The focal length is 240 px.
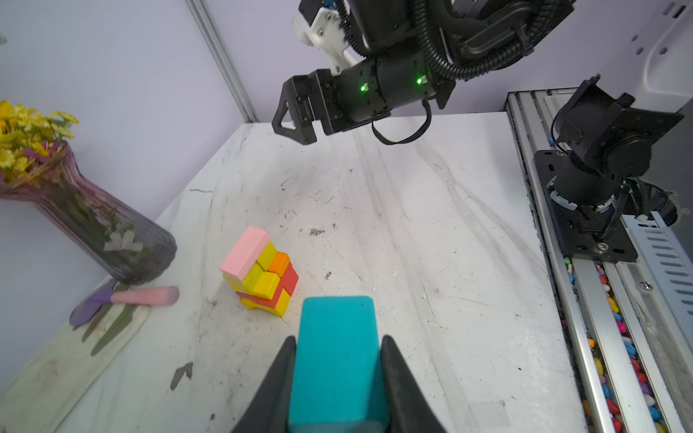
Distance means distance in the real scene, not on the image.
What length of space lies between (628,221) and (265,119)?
85.5 cm

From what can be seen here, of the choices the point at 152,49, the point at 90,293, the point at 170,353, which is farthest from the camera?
the point at 152,49

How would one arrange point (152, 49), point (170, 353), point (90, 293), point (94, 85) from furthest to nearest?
point (152, 49)
point (94, 85)
point (90, 293)
point (170, 353)

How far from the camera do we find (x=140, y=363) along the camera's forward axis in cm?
33.7

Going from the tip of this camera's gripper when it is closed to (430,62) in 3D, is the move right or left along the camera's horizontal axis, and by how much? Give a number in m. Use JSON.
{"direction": "right", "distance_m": 0.078}

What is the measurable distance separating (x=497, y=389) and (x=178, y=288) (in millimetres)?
459

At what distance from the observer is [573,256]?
1.006ft

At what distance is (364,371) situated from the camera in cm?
7.8

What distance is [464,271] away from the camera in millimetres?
325

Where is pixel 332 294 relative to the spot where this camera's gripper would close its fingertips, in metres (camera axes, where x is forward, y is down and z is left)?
(0.250, 0.055, 0.010)

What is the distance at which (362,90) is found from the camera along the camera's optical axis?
26.2cm

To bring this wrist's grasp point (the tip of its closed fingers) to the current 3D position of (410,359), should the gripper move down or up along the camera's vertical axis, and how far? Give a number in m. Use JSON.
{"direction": "down", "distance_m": 0.103}

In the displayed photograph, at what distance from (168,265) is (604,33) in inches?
35.34

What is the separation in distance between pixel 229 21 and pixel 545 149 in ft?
2.493

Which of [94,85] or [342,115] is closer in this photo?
[342,115]

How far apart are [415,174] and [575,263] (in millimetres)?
254

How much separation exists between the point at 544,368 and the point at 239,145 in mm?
716

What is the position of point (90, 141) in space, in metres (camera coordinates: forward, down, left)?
(0.445, -0.124, 0.455)

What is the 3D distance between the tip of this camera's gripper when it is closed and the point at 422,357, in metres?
0.226

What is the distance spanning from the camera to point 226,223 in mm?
484

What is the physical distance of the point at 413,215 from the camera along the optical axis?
1.320ft

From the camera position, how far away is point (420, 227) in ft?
1.261

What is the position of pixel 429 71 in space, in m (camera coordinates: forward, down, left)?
(0.222, -0.121, -0.082)

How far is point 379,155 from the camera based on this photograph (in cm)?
52.1

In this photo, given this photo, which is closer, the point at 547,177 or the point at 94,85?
the point at 547,177

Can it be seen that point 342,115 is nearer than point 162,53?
Yes

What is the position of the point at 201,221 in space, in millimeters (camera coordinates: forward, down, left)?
(500, 15, 283)
